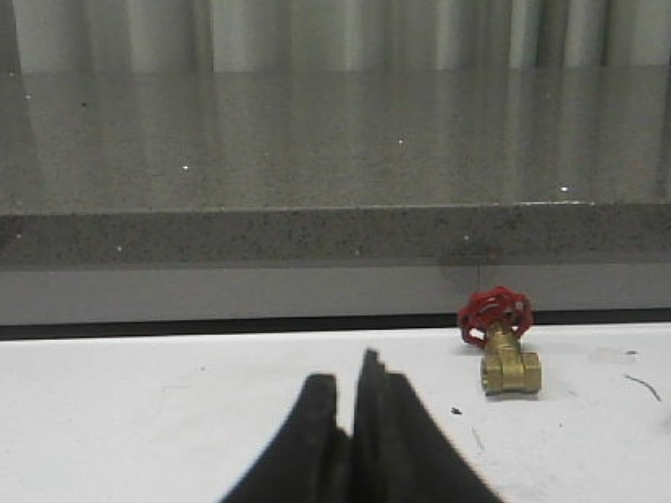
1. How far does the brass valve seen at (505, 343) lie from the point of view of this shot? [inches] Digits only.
20.0
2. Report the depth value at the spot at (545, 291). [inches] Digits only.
23.1
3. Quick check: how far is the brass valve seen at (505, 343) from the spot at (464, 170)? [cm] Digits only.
17.6
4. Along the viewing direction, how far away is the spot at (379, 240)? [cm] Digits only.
56.8
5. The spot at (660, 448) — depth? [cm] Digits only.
44.1
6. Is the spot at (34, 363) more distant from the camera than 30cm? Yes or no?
Yes
